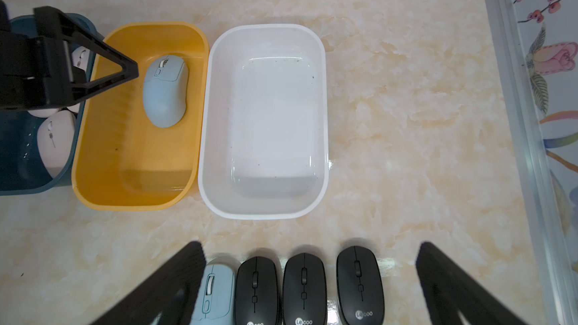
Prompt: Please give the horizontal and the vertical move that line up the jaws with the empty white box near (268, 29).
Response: left by 63 millimeters, up by 66 millimeters

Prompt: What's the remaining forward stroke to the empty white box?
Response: about 287 millimeters

